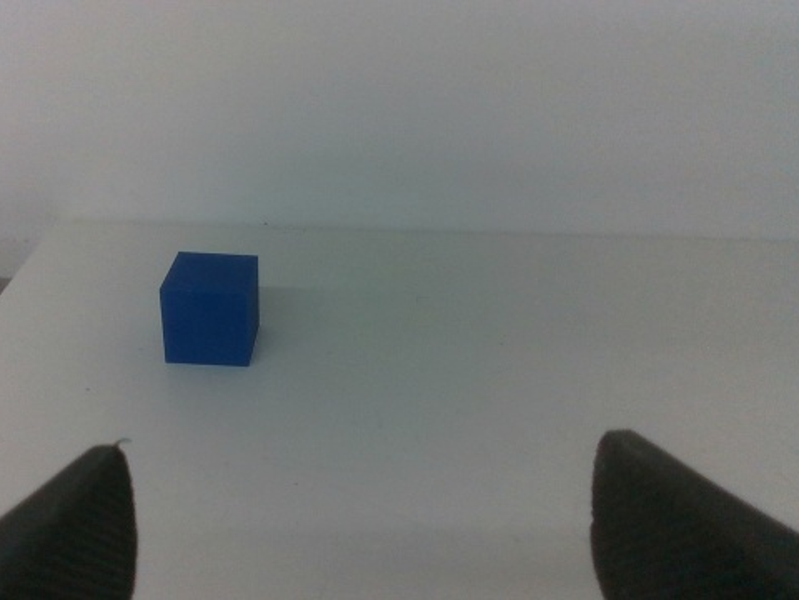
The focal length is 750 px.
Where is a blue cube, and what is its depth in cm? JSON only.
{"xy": [210, 297], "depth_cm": 43.1}
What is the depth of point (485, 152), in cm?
61.3
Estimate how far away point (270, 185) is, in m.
0.62
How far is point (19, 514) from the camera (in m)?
0.09
